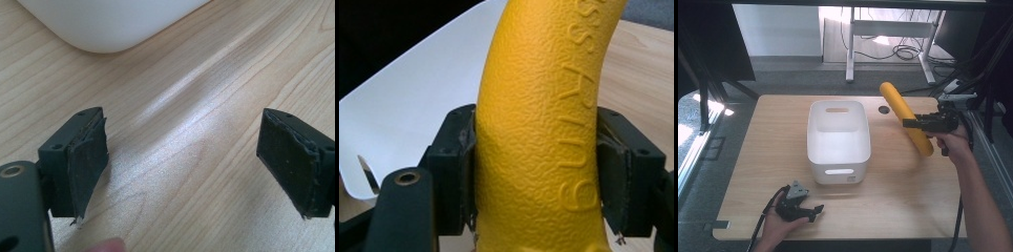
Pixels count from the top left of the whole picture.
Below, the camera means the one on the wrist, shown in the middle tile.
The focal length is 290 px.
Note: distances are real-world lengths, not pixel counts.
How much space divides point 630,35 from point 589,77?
0.430 metres

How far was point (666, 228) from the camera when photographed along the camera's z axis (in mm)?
71

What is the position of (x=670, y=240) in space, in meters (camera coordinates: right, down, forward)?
(0.038, 0.027, 0.069)

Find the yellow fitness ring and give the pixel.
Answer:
(546, 118)

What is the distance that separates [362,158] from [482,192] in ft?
0.941

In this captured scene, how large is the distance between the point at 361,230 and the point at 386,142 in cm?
32.6

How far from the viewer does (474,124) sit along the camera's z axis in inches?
3.59

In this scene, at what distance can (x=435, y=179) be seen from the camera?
7.5 centimetres

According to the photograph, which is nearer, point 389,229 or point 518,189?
point 389,229

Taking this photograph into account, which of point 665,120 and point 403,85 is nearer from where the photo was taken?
point 665,120

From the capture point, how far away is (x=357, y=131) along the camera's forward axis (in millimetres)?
338

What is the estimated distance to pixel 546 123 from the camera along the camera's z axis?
0.253ft

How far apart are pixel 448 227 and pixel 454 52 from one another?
336 millimetres

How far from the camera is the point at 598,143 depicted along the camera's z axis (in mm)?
86

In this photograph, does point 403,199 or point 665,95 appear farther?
point 665,95

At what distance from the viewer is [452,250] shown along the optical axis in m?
0.298

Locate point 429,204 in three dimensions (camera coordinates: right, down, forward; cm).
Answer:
(-1.6, 1.6, 6.3)

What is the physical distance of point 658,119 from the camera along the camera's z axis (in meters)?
0.337
